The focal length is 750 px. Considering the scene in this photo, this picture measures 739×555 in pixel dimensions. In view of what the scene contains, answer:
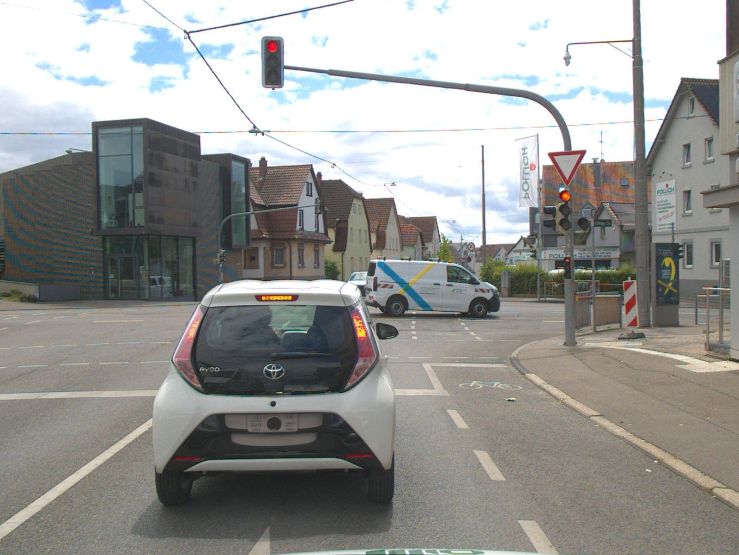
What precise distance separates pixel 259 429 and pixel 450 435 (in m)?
2.94

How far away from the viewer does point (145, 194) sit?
42011 millimetres

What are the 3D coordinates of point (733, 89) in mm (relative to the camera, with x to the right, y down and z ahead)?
(5602, -2751, 11345)

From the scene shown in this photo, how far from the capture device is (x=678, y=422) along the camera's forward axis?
767 cm

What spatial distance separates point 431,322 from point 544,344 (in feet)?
28.2

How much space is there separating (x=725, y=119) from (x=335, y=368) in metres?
9.44

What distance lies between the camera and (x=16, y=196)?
164 feet

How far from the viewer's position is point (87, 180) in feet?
144

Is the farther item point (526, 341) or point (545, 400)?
point (526, 341)

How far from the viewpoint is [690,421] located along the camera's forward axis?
25.2 feet

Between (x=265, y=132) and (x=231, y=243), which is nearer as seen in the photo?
(x=265, y=132)

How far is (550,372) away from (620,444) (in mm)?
4527

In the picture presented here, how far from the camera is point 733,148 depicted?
37.3ft

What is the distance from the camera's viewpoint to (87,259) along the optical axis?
4392cm

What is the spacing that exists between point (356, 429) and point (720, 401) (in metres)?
5.59

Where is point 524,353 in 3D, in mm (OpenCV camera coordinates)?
(3045, 1412, 14588)

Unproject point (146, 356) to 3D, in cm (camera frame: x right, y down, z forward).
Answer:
(-435, 146, 1464)

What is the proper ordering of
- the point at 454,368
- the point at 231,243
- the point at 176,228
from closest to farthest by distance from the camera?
the point at 454,368 → the point at 176,228 → the point at 231,243

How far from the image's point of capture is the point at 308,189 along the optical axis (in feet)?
215

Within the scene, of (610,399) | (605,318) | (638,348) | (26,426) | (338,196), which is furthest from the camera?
(338,196)

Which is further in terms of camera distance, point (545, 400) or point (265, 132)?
point (265, 132)

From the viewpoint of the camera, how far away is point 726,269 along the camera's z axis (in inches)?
492

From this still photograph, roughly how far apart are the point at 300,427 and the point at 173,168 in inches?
1647
